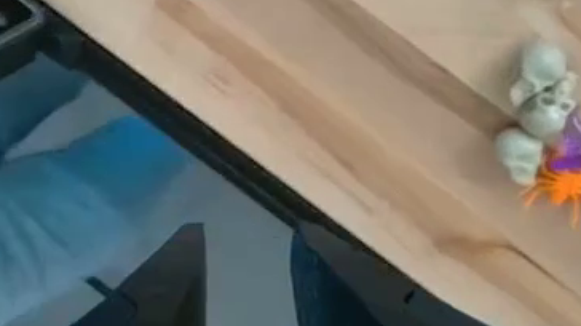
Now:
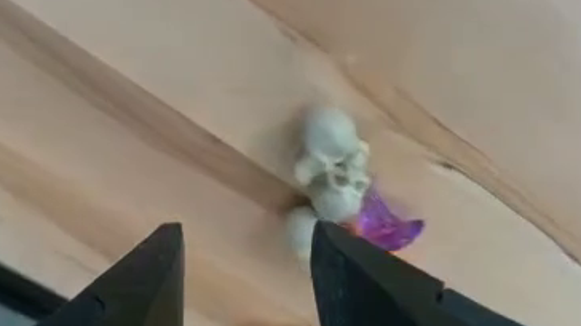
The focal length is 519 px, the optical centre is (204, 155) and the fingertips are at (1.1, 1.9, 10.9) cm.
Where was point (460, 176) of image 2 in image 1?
out of view
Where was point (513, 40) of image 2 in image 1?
out of view
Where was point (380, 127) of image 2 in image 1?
out of view
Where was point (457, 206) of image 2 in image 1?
out of view
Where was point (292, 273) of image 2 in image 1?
[498, 190]
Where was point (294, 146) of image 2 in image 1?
[510, 72]
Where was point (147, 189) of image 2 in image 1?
[384, 109]
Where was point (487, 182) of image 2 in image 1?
out of view
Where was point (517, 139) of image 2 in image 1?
out of view
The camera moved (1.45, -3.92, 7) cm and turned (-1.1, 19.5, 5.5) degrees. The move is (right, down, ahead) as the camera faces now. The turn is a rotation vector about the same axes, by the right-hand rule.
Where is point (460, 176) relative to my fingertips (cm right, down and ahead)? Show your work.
In image 1: out of view, so can't triangulate
Depth ≈ 15.5 cm
Right of the camera = (x − centre x) × depth ÷ focal length = (460 − 204) × 15.5 ÷ 519 = 7.6 cm
Down from the camera = (y − centre y) × depth ÷ focal length = (176 − 155) × 15.5 ÷ 519 = 0.6 cm
From the fingertips = (right, down, depth) − fingertips = (7.6, 0.6, 15.5) − (1.1, 1.9, 10.9) = (6.5, -1.3, 4.6) cm
Would the fingertips close on that exact spot? no
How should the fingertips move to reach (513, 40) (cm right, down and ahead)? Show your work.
In image 1: out of view, so can't triangulate
Depth ≈ 13.1 cm
Right of the camera = (x − centre x) × depth ÷ focal length = (513 − 204) × 13.1 ÷ 519 = 7.8 cm
Down from the camera = (y − centre y) × depth ÷ focal length = (40 − 155) × 13.1 ÷ 519 = -2.9 cm
From the fingertips = (right, down, depth) − fingertips = (7.8, -2.9, 13.1) − (1.1, 1.9, 10.9) = (6.7, -4.8, 2.2) cm
Would the fingertips close on that exact spot? no
